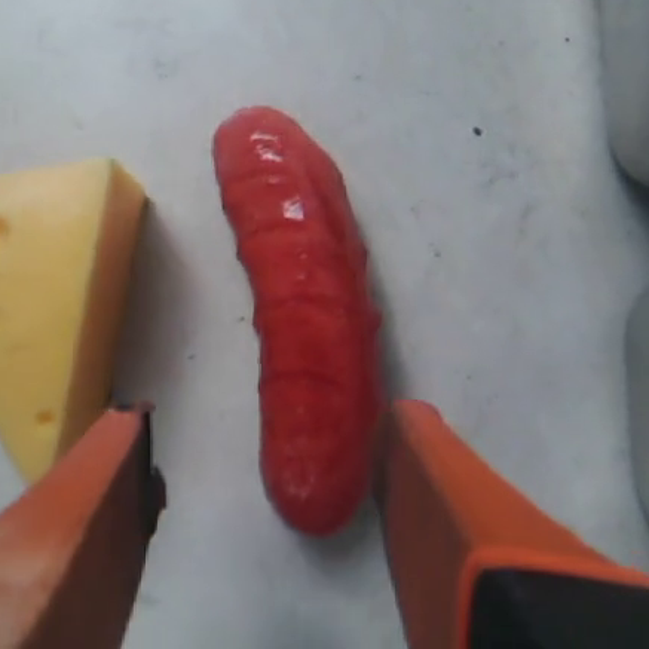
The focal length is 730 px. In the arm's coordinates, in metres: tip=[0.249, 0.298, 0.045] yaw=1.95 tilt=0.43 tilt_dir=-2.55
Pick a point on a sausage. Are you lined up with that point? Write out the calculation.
Sausage: at (297, 337)
Where the gripper would land: (280, 425)
Offset right in the picture ≈ 0.003 m
Offset up in the picture ≈ 0.018 m
Picture right, in the arm's axes = (cos(yaw), sin(yaw)) = (cos(1.95), sin(1.95)) = (-0.370, 0.929)
Picture up, in the arm's axes = (-sin(yaw), cos(yaw)) = (-0.929, -0.370)
Move = offset right * picture right + offset up * picture up = 0.003 * (-0.370, 0.929) + 0.018 * (-0.929, -0.370) = (-0.018, -0.004) m
New position = tip + move = (0.249, 0.298) + (-0.018, -0.004) = (0.231, 0.294) m
Length of the move = sqrt((-0.018)^2 + (-0.004)^2) = 0.018 m
Lined up (within 0.02 m)? 0.018 < 0.02, so yes
